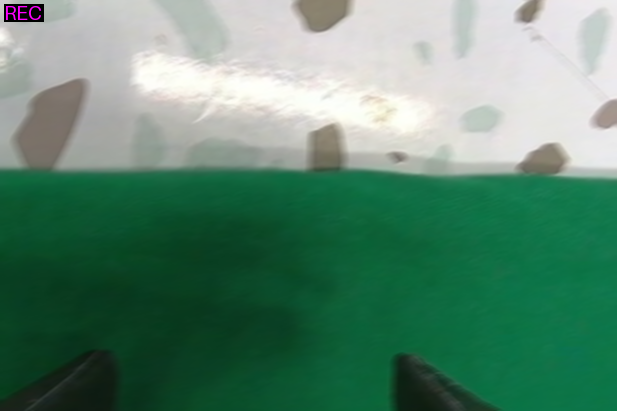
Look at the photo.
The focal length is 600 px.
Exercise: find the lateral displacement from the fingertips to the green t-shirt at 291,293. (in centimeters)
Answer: Right by 1.0cm.
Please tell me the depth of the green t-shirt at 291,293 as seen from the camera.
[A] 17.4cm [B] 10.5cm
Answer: A
